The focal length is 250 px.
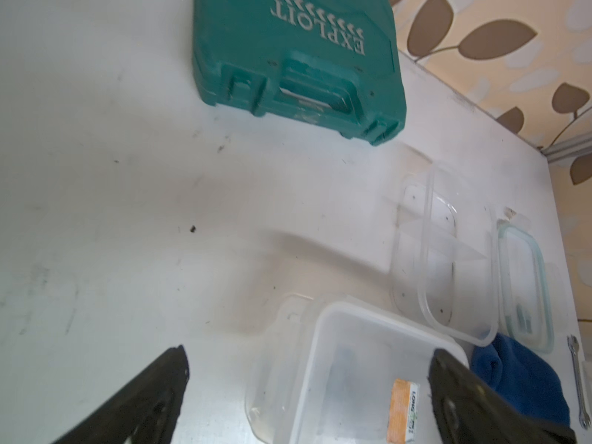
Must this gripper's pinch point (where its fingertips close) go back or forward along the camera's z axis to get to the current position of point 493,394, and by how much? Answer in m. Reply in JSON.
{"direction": "back", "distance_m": 0.027}

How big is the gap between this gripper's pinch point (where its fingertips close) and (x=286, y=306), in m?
0.148

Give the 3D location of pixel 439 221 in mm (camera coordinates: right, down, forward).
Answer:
(220, -1, 368)

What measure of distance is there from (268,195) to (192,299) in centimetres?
11.3

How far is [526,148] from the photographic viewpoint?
1.870 feet

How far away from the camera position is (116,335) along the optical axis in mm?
184

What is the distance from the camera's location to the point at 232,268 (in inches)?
8.94

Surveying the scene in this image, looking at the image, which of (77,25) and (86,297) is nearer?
(86,297)

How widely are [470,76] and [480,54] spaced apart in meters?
0.046

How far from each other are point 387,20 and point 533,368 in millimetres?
488

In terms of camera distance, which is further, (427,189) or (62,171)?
(427,189)

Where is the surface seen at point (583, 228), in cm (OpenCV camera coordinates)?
(70.8, 1.5, 57.2)

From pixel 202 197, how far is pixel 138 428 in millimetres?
178

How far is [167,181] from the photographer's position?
0.219m

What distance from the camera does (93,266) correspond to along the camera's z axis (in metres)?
0.187

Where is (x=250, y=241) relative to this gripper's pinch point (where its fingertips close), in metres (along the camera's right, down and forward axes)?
(-0.047, -0.033, 0.144)

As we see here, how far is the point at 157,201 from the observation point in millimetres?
213

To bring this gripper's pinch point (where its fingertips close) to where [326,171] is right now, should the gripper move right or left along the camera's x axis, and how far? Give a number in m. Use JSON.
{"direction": "right", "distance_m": 0.033}

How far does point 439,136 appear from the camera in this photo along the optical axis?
0.415 meters

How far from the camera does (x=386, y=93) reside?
0.943ft

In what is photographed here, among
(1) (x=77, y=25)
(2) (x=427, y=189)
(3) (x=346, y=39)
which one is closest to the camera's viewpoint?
(1) (x=77, y=25)

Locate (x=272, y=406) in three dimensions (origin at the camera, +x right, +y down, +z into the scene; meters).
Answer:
(-0.020, 0.152, 0.218)

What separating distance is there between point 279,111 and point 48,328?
0.789 ft

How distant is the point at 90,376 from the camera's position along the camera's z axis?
0.572 feet

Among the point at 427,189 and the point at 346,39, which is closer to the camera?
the point at 346,39

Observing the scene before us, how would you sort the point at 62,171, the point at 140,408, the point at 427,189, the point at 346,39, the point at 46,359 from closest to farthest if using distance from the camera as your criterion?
1. the point at 140,408
2. the point at 46,359
3. the point at 62,171
4. the point at 346,39
5. the point at 427,189

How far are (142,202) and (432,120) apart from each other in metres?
0.445
